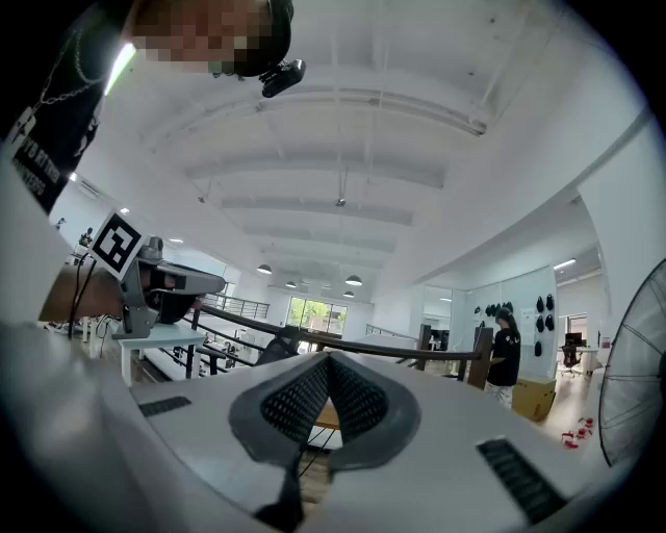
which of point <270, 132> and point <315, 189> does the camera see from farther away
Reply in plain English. Measured from the camera, the farther of point <270, 132> and point <315, 189> is point <315, 189>.
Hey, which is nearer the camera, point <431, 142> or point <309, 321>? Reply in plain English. In the depth comparison of point <431, 142> and point <309, 321>, the closer one is point <431, 142>.
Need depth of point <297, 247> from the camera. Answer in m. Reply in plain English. Measured from the camera, point <297, 247> is 5.85 meters away.
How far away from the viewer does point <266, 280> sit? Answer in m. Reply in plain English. From the lens, point <266, 280> is about 6.25 meters away.
